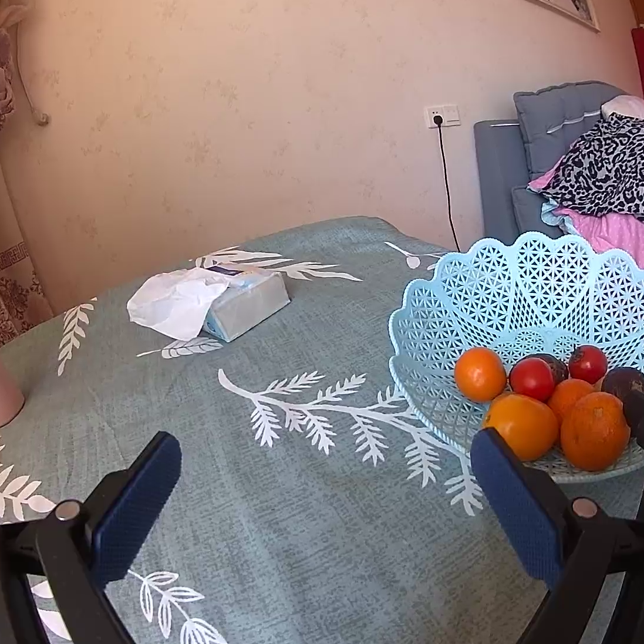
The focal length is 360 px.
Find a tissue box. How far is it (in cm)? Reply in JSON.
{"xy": [242, 306], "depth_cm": 36.4}
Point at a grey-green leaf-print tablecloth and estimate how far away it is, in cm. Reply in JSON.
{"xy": [271, 529], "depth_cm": 18.1}
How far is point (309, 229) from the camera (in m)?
0.570
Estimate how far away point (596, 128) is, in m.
1.057
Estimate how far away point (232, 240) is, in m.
1.115
